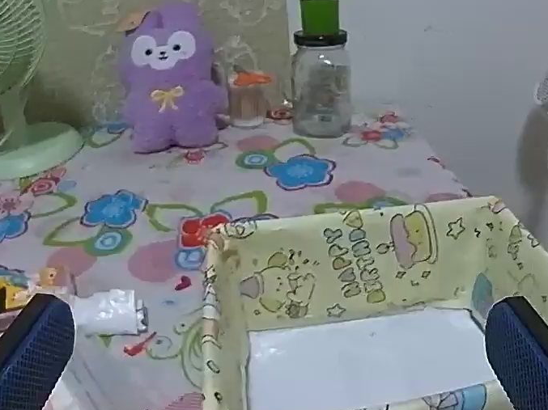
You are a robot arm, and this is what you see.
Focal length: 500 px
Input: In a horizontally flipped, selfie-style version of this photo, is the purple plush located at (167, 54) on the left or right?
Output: Right.
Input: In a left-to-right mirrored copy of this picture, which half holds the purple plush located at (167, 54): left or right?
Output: Right.
